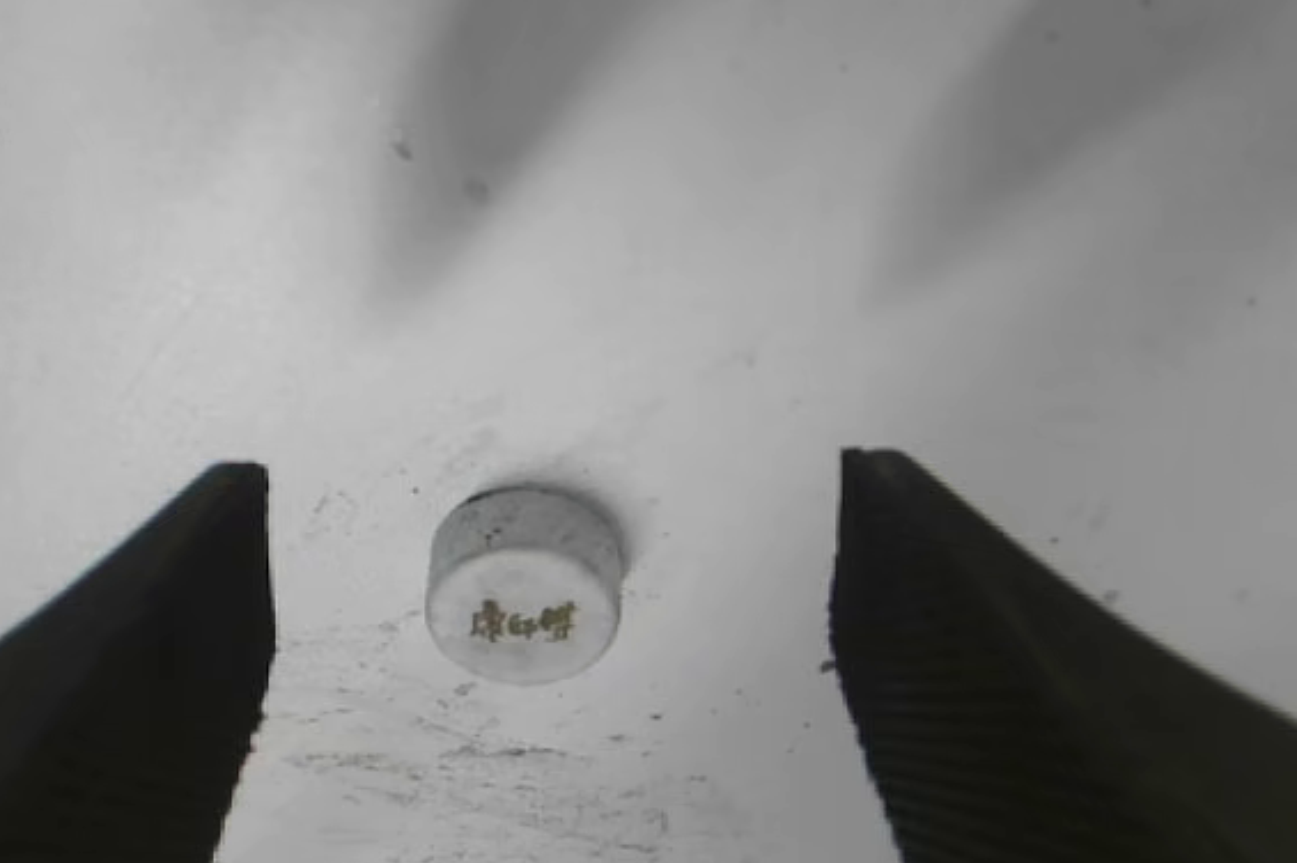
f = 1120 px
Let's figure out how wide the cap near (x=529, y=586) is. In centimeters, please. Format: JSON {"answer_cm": 2.9}
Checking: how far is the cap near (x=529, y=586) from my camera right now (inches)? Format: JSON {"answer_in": 6.4}
